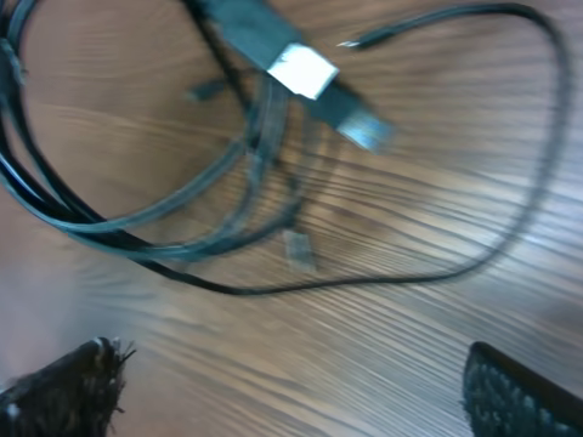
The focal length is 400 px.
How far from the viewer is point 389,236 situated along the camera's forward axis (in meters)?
0.240

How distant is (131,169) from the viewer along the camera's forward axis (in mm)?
412

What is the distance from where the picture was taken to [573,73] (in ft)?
0.615

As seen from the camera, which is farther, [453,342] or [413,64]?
[413,64]

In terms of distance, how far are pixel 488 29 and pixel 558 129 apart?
0.068 meters

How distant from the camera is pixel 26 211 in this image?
57.3 cm

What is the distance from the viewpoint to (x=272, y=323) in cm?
29.0

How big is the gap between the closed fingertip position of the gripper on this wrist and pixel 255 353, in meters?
0.216

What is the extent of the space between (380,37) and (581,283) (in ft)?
0.593

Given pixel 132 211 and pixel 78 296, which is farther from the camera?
pixel 78 296

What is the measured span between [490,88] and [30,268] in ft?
1.955

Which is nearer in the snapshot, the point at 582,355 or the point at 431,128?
the point at 582,355

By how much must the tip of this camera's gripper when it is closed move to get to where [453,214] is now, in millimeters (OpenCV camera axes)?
(89, -37, 123)

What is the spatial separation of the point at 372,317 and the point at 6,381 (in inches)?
23.75

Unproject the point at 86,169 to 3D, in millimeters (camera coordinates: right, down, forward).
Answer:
(-243, -59, 471)

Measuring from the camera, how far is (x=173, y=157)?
37.2 cm

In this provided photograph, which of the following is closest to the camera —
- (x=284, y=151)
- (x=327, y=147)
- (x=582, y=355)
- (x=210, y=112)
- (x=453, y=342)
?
(x=582, y=355)

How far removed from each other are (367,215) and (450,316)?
0.076 metres

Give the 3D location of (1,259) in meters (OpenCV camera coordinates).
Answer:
(-0.452, 0.064, 0.618)

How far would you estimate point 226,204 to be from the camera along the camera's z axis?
0.326 m

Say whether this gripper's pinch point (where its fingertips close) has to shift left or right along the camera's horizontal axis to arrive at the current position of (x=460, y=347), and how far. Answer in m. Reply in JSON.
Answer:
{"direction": "right", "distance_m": 0.091}

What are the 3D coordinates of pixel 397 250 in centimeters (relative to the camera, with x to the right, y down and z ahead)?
(6.4, 1.9, 23.6)

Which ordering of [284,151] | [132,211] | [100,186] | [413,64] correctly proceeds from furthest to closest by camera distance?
[100,186]
[132,211]
[284,151]
[413,64]

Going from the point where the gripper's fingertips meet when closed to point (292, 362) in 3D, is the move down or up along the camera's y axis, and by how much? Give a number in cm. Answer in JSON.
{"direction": "down", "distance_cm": 6.7}

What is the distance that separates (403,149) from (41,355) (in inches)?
20.89

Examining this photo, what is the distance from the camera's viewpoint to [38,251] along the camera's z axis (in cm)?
53.9

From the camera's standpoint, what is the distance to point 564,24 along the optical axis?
0.191 metres
